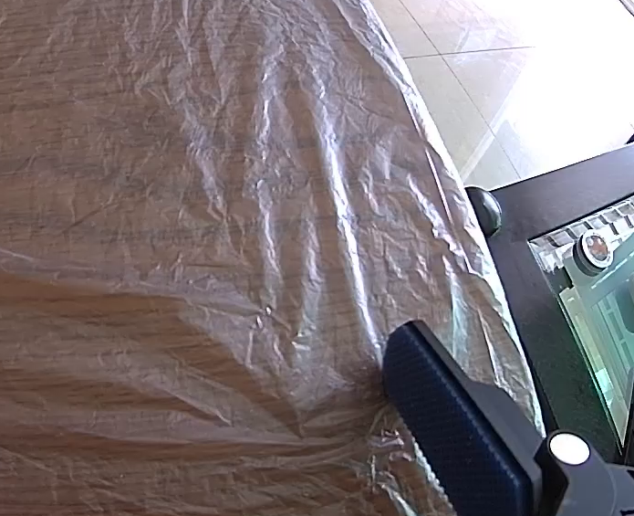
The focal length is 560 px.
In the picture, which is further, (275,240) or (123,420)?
(275,240)

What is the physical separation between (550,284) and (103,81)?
0.438 m

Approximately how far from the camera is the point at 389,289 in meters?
0.134

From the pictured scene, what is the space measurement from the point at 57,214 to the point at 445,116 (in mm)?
1298

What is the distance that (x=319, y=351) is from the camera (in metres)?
0.122

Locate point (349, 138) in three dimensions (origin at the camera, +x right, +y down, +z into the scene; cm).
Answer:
(1.0, -3.2, 15.3)

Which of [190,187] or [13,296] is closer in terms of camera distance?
[13,296]

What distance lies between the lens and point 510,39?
1.548m

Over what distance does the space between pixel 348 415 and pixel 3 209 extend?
9.2 cm

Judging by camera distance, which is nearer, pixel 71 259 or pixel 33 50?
pixel 71 259

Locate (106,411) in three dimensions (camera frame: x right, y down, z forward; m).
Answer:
(-0.040, 0.032, 0.104)

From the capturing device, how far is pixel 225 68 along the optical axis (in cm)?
15.4

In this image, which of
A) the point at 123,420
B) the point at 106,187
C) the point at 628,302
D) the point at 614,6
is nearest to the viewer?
the point at 123,420

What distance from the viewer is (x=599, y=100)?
1514 mm

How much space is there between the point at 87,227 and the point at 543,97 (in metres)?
1.562

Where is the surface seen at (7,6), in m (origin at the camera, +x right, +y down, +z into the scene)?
(-0.097, -0.081, 0.148)

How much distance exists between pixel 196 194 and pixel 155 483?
6.8 centimetres

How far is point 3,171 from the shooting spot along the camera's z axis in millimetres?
122

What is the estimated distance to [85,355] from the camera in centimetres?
10.8

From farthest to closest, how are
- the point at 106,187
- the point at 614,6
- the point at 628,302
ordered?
the point at 614,6
the point at 628,302
the point at 106,187

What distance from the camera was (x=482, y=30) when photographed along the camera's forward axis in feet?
5.032

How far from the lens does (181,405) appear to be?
0.109m

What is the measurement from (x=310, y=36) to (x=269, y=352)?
0.104m
